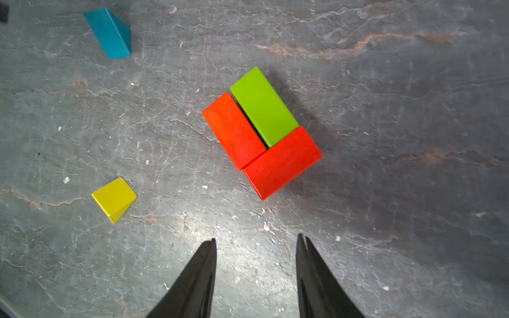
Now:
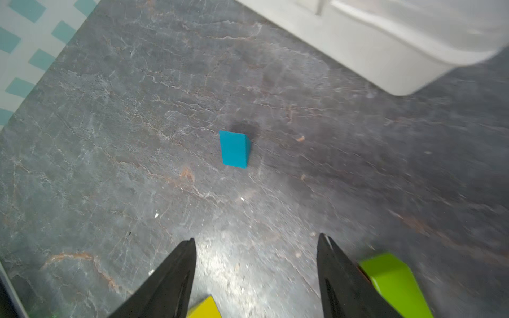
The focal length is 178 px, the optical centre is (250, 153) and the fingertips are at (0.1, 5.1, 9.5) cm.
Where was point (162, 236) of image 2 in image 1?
[68, 144]
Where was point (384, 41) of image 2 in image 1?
out of view
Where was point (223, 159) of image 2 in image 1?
[108, 54]
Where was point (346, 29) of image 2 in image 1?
out of view
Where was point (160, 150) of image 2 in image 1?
[50, 68]
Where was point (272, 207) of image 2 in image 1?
[159, 81]
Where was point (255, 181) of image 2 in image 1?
[141, 63]
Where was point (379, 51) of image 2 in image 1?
out of view
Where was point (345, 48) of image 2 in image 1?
out of view
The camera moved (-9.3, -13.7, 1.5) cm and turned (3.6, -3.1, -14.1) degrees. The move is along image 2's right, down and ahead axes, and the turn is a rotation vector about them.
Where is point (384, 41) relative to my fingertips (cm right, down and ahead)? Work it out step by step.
Match in image 1: out of view, so can't triangulate
Depth by eye ≈ 15.0 cm
Right of the camera ≈ 11.3 cm
Down from the camera ≈ -8.8 cm
From the fingertips = (right, down, depth) − fingertips = (11.3, -8.8, 15.0) − (0.1, 5.1, 9.5) = (11.2, -13.9, 5.5) cm
Between the fingers? no
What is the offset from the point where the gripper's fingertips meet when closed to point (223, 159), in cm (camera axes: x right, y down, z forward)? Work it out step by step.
Match in image 1: (108, 54)
Lens distortion: small
With the camera's turn undone = (108, 54) rotated by (-3.6, 3.1, 14.1) degrees = (152, 43)
Disparity in y = 43 − 159 = -116 px
Pixels from centre = 43 − 153 = -110 px
Depth = (focal length × move down − pixels from centre × move ahead) ÷ disparity = (178 × (-13.7) − (-110) × 1.5) ÷ (-116) = (-2438.6 − (-165)) ÷ (-116) = -2273.6 ÷ (-116) = 19.6 cm
Right of the camera = (x − centre x) × depth ÷ focal length = (223 − 250) × 19.6 ÷ 178 = -3.0 cm
Down from the camera = (y − centre y) × depth ÷ focal length = (159 − 153) × 19.6 ÷ 178 = 0.7 cm
From the fingertips = (right, down, depth) − fingertips = (-3.0, 0.7, 19.6) − (0.1, 5.1, 9.5) = (-3.1, -4.4, 10.1) cm
Between the fingers? no
